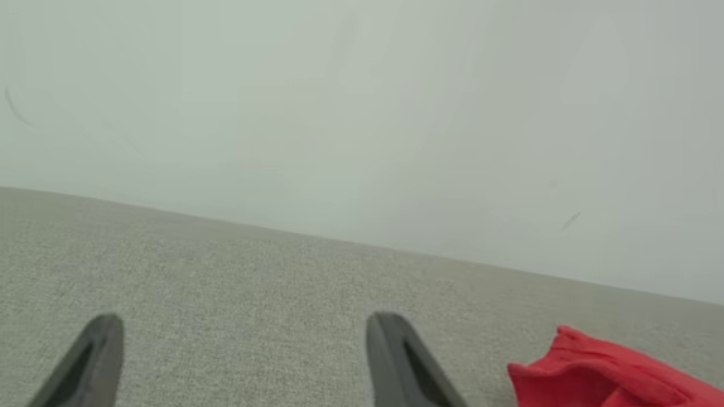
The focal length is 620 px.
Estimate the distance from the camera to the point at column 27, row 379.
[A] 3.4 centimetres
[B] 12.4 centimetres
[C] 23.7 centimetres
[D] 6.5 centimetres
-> C
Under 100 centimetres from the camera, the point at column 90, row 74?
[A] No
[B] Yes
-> B
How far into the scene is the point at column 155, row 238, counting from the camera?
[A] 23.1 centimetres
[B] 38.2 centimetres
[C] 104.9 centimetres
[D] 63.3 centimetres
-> B
